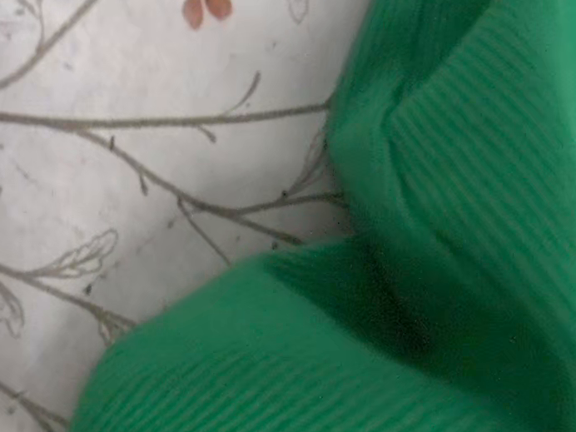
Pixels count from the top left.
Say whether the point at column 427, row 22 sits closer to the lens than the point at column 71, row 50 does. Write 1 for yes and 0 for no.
0

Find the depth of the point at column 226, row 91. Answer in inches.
4.2in.

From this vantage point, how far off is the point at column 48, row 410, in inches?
3.4in.

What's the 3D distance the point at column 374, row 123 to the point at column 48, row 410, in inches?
2.9in.

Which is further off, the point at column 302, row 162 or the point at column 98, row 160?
The point at column 302, row 162.

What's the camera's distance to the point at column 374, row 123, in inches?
4.4in.

